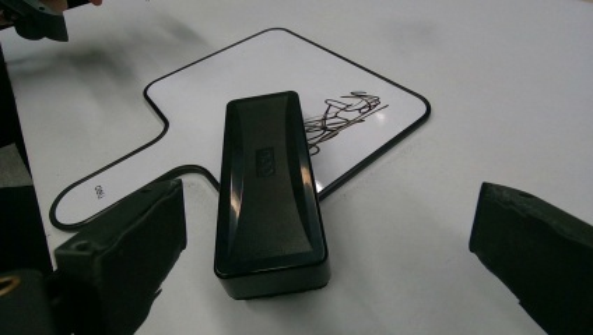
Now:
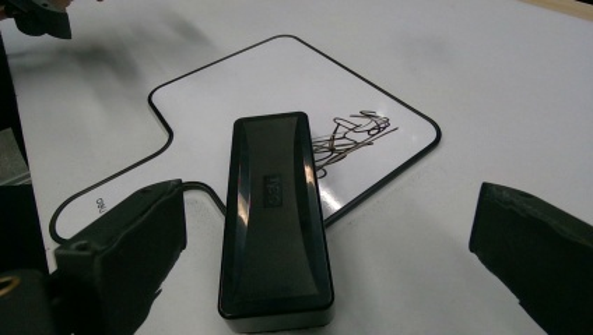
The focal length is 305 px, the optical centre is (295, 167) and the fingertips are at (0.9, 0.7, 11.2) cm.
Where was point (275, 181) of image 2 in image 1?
[268, 154]
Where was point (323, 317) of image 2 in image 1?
[319, 275]
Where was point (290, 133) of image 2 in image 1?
[281, 110]
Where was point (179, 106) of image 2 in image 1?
[174, 98]
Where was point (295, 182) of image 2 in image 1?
[287, 153]
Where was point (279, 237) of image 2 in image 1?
[272, 204]
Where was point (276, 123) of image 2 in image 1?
[267, 102]
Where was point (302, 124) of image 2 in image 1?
[293, 102]
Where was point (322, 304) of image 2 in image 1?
[316, 260]
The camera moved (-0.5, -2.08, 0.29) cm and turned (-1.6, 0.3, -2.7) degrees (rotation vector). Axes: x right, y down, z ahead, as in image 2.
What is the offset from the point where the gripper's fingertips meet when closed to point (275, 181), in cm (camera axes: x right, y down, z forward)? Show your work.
Match in image 1: (268, 154)
Lens distortion: small
With the camera's turn undone = (268, 154) rotated by (1.6, -0.3, 2.7) degrees = (267, 144)
Shift in y = 144 - 181 = -37 px
Pixels from centre = 144 - 167 = -23 px
Depth = (focal length * move down - pixels from centre * move ahead) / shift = (305 * (-2.08) - (-23) * 0.29) / (-37) = (-634.4 - (-6.67)) / (-37) = -627.73 / (-37) = 17.0 cm
Right of the camera = (x - centre x) * depth / focal length = (275 - 295) * 17.0 / 305 = -1.1 cm
Down from the camera = (y - centre y) * depth / focal length = (181 - 167) * 17.0 / 305 = 0.8 cm
Offset = (right, down, depth) - fingertips = (-1.1, 0.8, 17.0) - (0.9, 0.7, 11.2) = (-2.0, 0.1, 5.8) cm
Would the fingertips close on that exact spot? no
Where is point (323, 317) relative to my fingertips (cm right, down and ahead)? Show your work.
Match in image 1: (319, 275)
Lens distortion: small
With the camera's turn undone = (319, 275) rotated by (1.6, -0.3, 2.7) degrees = (312, 266)
Shift in y = 266 - 317 = -51 px
Pixels from centre = 266 - 167 = 99 px
Depth = (focal length * move down - pixels from centre * move ahead) / shift = (305 * (-2.08) - 99 * 0.29) / (-51) = (-634.4 - 28.71) / (-51) = -663.11 / (-51) = 13.0 cm
Right of the camera = (x - centre x) * depth / focal length = (323 - 295) * 13.0 / 305 = 1.2 cm
Down from the camera = (y - centre y) * depth / focal length = (317 - 167) * 13.0 / 305 = 6.4 cm
Offset = (right, down, depth) - fingertips = (1.2, 6.4, 13.0) - (0.9, 0.7, 11.2) = (0.3, 5.7, 1.8) cm
Would the fingertips close on that exact spot? no
